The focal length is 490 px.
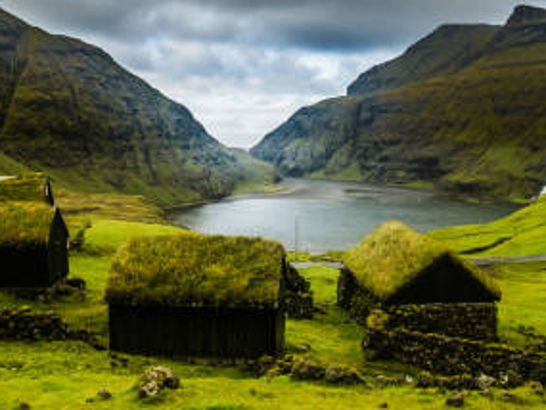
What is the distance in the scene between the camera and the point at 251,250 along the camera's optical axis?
25.4 meters

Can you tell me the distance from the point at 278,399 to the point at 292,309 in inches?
660

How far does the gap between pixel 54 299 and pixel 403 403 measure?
75.0 feet

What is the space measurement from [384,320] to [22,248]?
22.5 meters

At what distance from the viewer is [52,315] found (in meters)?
23.1

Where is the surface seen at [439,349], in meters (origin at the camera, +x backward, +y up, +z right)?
(-24.36, -6.97, 8.08)

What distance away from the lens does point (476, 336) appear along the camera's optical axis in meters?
29.6

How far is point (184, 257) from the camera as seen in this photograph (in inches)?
983

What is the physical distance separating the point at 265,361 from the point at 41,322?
10.5 metres

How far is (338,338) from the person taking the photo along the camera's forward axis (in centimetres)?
2946

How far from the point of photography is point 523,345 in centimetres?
2867

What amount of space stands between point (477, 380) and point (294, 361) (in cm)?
756

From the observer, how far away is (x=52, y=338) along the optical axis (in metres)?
22.9

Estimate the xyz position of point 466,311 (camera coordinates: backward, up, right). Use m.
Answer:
(-29.62, -6.25, 11.47)

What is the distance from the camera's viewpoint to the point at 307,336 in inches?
1139

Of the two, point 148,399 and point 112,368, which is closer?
point 148,399

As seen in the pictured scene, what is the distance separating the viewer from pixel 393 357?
25.2 metres

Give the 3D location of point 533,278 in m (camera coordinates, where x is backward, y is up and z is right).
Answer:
(-62.34, -9.11, 32.63)

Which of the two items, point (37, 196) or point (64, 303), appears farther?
point (37, 196)

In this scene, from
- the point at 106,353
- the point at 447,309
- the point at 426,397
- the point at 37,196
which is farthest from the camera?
the point at 37,196

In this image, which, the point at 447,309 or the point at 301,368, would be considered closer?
the point at 301,368

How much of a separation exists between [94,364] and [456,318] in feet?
66.8

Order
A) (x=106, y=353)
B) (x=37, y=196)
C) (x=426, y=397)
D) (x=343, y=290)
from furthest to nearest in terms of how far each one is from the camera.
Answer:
(x=37, y=196), (x=343, y=290), (x=106, y=353), (x=426, y=397)
